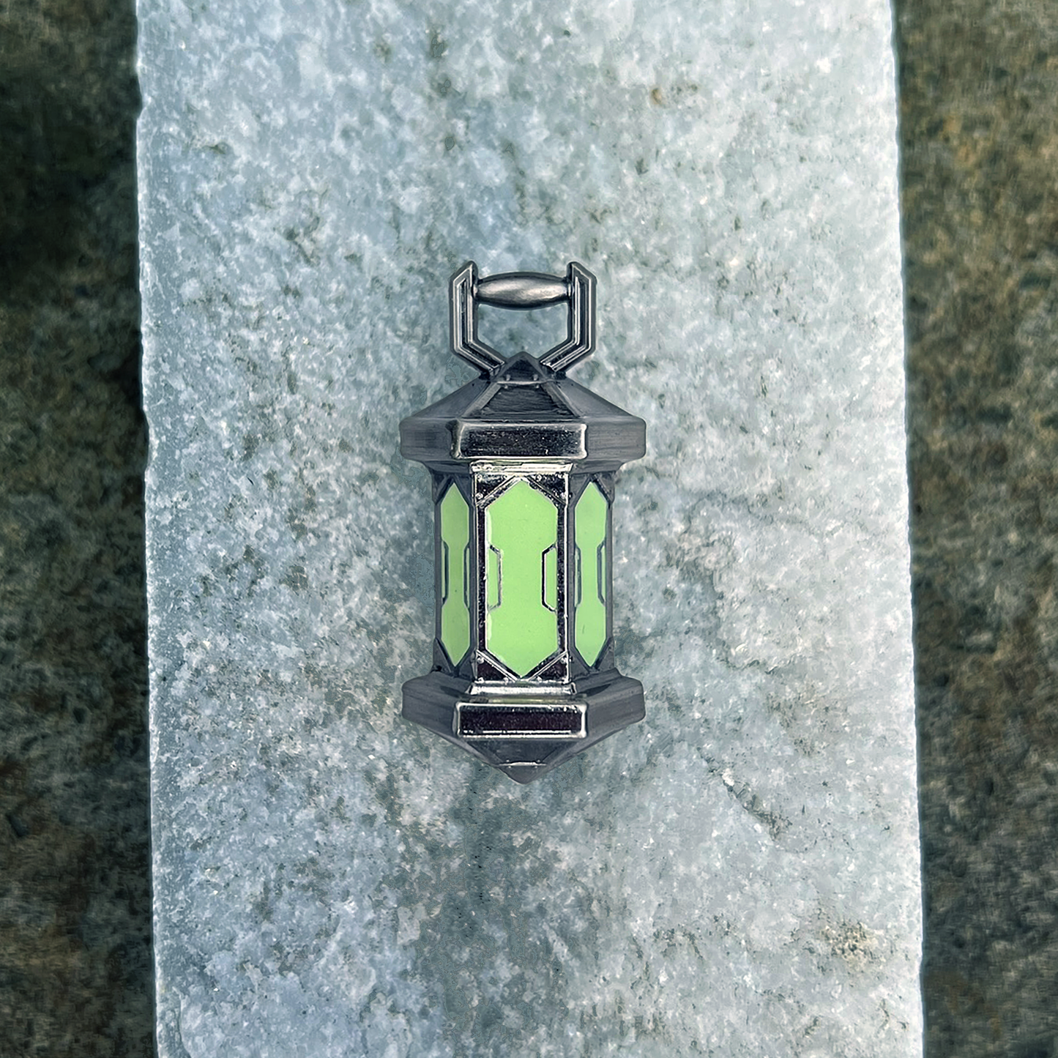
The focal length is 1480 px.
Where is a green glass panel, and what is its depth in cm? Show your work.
Position in the image: (520, 577)
Endpoints: (520, 482), (520, 674)
Apparent size = 674 − 482 = 192 px
Physical size ≈ 1.8 cm
Distance from the camera = focal length × physical size ÷ apparent size = 1480 × 1.8 ÷ 192 = 13.9 cm
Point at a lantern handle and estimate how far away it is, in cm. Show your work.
Position in the image: (523, 299)
Endpoints: (451, 311), (594, 312)
Apparent size = √((594 − 451)² + (312 − 311)²) = 143 px
Physical size ≈ 1.4 cm
Distance from the camera = focal length × physical size ÷ apparent size = 1480 × 1.4 ÷ 143 = 14.5 cm
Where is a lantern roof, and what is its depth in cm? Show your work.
Position in the image: (523, 422)
Endpoints: (402, 422), (646, 425)
Apparent size = √((646 − 402)² + (425 − 422)²) = 244 px
Physical size ≈ 2.3 cm
Distance from the camera = focal length × physical size ÷ apparent size = 1480 × 2.3 ÷ 244 = 14.0 cm
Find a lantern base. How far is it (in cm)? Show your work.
Position in the image: (525, 717)
Endpoints: (404, 717), (643, 715)
Apparent size = √((643 − 404)² + (717 − 715)²) = 239 px
Physical size ≈ 2.3 cm
Distance from the camera = focal length × physical size ÷ apparent size = 1480 × 2.3 ÷ 239 = 14.2 cm
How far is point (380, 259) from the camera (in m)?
0.158
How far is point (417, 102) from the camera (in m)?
0.157
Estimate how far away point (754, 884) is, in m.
0.163
